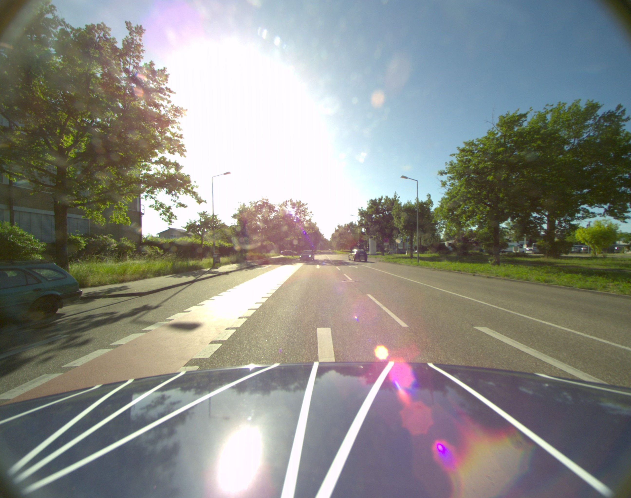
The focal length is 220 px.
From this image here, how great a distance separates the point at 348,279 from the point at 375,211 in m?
30.5

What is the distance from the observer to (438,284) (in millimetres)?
10397

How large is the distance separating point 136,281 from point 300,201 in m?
31.9

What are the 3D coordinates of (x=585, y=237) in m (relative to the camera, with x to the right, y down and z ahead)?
(30.69, -1.57, 25.27)

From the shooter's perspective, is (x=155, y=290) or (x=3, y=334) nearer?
(x=3, y=334)

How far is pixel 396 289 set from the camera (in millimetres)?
9091

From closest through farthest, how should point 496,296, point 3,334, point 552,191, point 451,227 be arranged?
point 3,334, point 496,296, point 552,191, point 451,227

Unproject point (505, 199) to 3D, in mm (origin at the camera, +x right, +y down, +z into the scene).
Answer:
(10505, -2893, 12323)

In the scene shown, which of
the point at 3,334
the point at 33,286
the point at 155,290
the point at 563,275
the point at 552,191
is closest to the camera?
the point at 3,334

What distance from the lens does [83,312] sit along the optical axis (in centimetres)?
653

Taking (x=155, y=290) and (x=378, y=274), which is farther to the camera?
(x=378, y=274)

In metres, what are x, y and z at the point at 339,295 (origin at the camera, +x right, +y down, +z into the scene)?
(0.82, 1.56, 7.81)

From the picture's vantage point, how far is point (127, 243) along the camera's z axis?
23.6 meters

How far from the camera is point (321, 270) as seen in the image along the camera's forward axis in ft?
56.2

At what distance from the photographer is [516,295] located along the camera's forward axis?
8036mm

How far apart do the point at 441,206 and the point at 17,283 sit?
65.7 feet

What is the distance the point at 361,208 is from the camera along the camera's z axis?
131ft

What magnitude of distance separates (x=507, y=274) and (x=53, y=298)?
17896 millimetres

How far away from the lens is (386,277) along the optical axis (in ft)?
41.8

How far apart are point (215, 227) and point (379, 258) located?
2399 cm

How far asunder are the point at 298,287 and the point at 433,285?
622cm

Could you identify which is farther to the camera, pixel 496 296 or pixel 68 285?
pixel 496 296

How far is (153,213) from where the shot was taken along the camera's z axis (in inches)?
598
